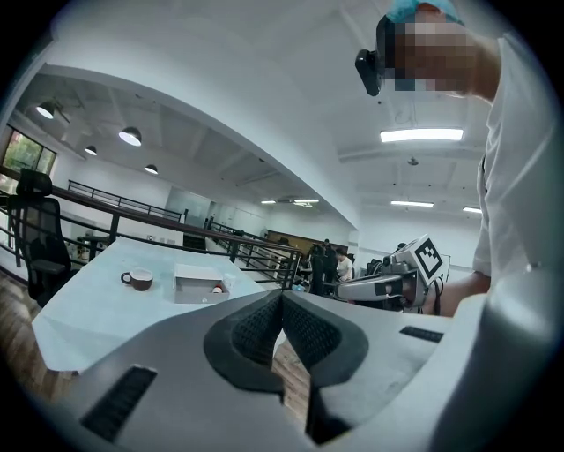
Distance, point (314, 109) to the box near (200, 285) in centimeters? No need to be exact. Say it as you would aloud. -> three hundred nineteen centimetres
